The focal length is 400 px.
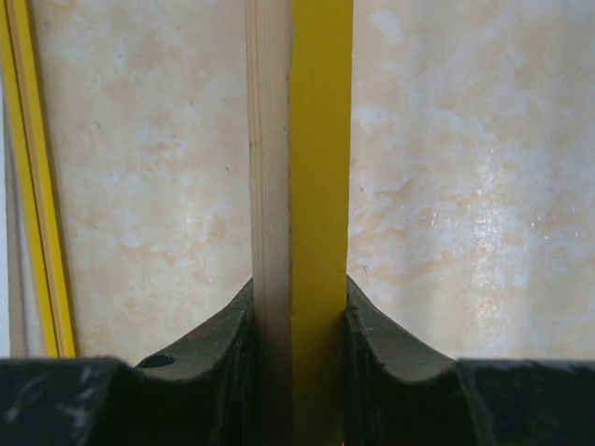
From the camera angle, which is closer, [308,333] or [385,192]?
[308,333]

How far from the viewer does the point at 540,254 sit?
26.1cm

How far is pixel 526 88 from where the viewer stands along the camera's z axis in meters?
0.243

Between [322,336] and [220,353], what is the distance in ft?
0.116

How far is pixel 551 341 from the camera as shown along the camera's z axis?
270 millimetres

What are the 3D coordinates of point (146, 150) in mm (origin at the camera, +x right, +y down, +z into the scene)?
(-117, -56, 317)

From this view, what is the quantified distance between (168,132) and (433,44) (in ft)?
0.649

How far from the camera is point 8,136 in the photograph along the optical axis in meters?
0.341

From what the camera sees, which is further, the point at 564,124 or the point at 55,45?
the point at 55,45

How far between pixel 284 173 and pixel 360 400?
0.172 ft

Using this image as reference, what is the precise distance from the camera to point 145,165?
1.048ft

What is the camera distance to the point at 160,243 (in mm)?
331

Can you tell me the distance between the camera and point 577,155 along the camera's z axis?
0.244 m

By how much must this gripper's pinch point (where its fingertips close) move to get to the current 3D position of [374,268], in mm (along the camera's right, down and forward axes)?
(54, 12, 143)

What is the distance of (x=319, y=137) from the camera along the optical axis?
9.7cm

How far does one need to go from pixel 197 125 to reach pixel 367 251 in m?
0.156

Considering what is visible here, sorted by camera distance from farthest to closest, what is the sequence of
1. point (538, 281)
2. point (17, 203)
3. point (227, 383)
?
1. point (17, 203)
2. point (538, 281)
3. point (227, 383)

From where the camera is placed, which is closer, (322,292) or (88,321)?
(322,292)

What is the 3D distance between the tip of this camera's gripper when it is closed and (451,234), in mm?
162

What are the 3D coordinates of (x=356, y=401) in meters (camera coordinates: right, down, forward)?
(0.012, 0.037, 0.082)

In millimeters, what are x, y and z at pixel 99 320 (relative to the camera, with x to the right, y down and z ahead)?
(-177, 87, 363)

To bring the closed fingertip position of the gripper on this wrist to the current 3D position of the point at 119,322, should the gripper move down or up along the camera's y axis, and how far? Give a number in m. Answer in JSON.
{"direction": "down", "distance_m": 0.066}

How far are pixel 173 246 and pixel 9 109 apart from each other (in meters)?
0.175

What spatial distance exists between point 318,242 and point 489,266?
21.3 cm

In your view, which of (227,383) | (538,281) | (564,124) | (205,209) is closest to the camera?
(227,383)

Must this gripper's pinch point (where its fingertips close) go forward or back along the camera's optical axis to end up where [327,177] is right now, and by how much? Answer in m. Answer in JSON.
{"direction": "back", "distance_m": 0.049}

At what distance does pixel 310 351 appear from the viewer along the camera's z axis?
4.13 inches
